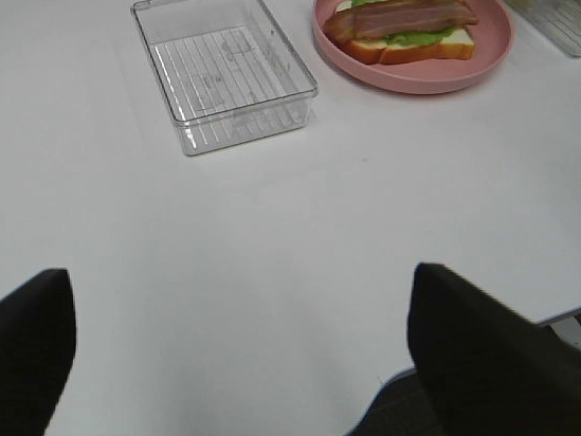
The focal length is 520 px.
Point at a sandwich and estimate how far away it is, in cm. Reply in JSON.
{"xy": [403, 23], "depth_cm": 54.4}
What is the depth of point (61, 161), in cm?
47.0
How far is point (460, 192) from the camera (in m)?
0.448
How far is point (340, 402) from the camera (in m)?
0.337
